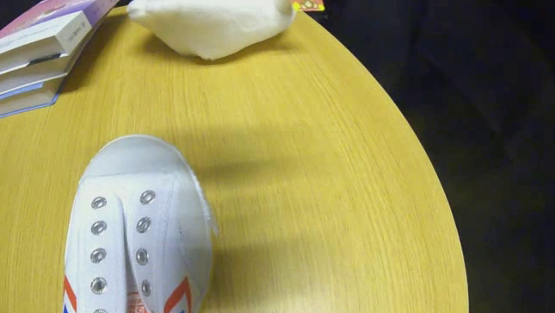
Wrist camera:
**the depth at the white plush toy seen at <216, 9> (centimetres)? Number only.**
23.7

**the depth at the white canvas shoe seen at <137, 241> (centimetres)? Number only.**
12.3

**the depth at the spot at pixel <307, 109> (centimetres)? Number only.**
28.2

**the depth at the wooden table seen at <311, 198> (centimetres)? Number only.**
21.4

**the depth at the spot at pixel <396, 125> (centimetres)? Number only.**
29.3

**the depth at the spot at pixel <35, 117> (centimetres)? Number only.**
23.7

